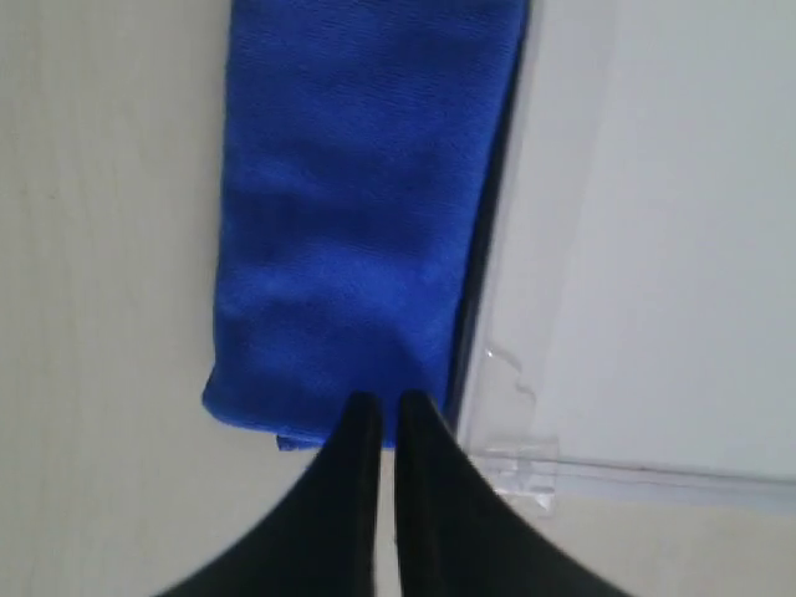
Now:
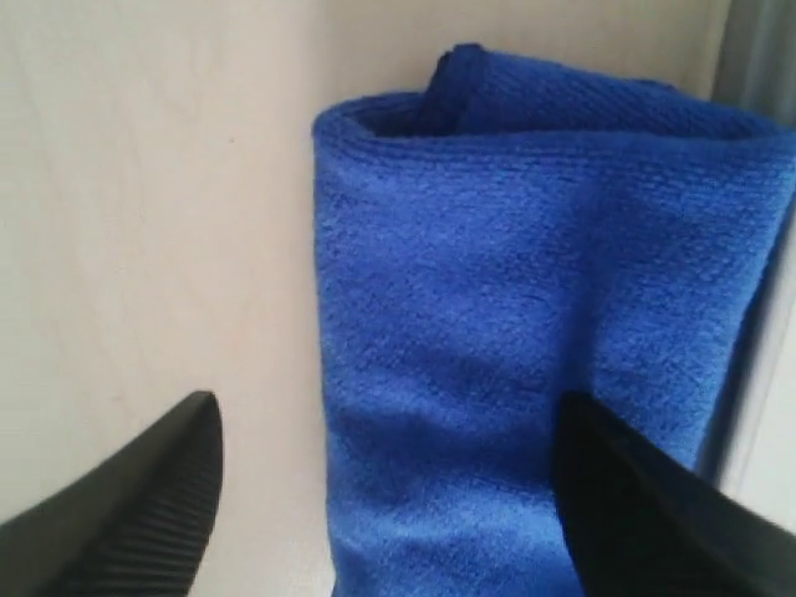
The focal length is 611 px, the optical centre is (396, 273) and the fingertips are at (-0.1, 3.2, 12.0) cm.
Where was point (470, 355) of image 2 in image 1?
[328, 142]
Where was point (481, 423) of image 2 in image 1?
[334, 197]
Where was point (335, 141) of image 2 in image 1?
out of view
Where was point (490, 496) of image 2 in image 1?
[340, 254]
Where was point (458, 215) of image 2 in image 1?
[324, 29]
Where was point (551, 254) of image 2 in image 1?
[382, 64]
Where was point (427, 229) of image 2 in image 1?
[304, 39]
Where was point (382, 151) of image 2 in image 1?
out of view
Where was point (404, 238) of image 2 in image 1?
[289, 45]
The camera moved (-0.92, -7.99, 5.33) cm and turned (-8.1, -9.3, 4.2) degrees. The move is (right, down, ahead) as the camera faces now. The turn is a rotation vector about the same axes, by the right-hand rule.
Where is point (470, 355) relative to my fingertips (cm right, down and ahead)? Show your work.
Same point in image 1: (328, 142)
Lens distortion: small
Corrected for the turn = (328, 142) rotated by (8.1, 9.3, -4.2) degrees = (414, 51)
Parallax in y = 51 − 355 = -304 px
Pixels from centre = 51 − 273 = -222 px
Depth = (focal length × move down − pixels from centre × move ahead) / parallax = (611 × (-7.99) − (-222) × 5.33) / (-304) = (-4881.89 − (-1183.26)) / (-304) = -3698.63 / (-304) = 12.2 cm
Right of the camera = (x − centre x) × depth / focal length = (470 − 396) × 12.2 / 611 = 1.5 cm
Down from the camera = (y − centre y) × depth / focal length = (355 − 273) × 12.2 / 611 = 1.6 cm
From the fingertips = (right, down, depth) − fingertips = (1.5, 1.6, 12.2) − (-0.1, 3.2, 12.0) = (1.6, -1.6, 0.2) cm
Between the fingers? maybe
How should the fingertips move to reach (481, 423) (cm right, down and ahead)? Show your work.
Same point in image 1: (334, 197)
Lens distortion: small
Corrected for the turn = (334, 197) rotated by (8.1, 9.3, -4.2) degrees = (424, 109)
Parallax in y = 109 − 423 = -314 px
Pixels from centre = 109 − 273 = -164 px
Depth = (focal length × move down − pixels from centre × move ahead) / parallax = (611 × (-7.99) − (-164) × 5.33) / (-314) = (-4881.89 − (-874.12)) / (-314) = -4007.77 / (-314) = 12.8 cm
Right of the camera = (x − centre x) × depth / focal length = (481 − 396) × 12.8 / 611 = 1.8 cm
Down from the camera = (y − centre y) × depth / focal length = (423 − 273) × 12.8 / 611 = 3.1 cm
From the fingertips = (right, down, depth) − fingertips = (1.8, 3.1, 12.8) − (-0.1, 3.2, 12.0) = (1.9, -0.1, 0.8) cm
Between the fingers? maybe
